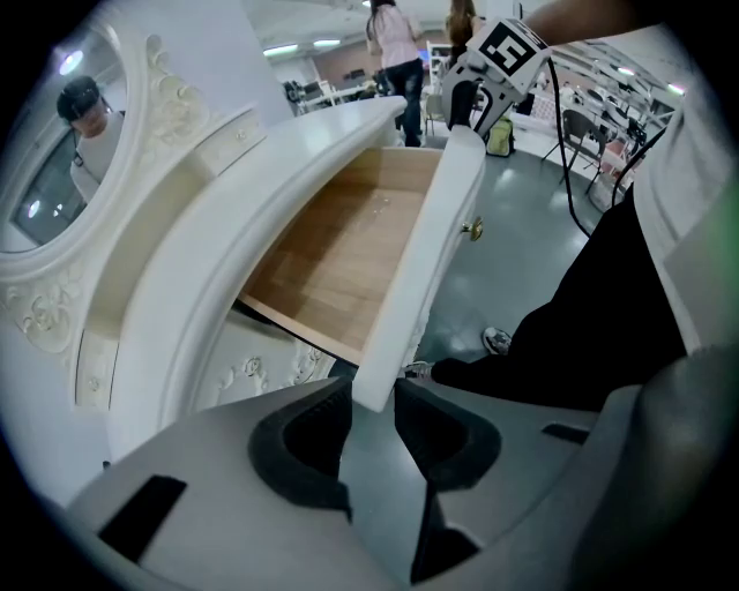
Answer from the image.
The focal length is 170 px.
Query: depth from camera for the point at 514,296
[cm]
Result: The camera is 75.9 cm from the point at 514,296.
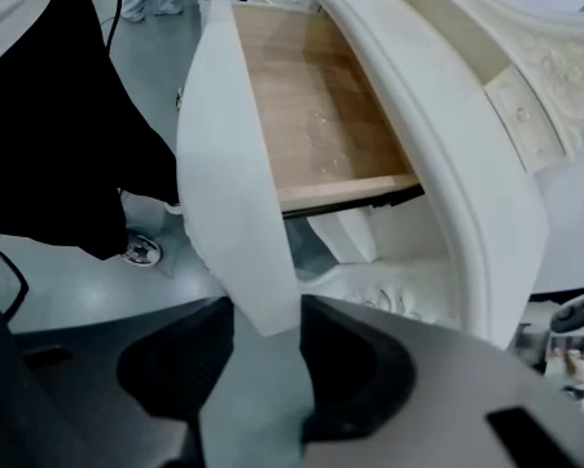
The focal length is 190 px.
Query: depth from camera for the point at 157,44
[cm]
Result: The camera is 73.1 cm from the point at 157,44.
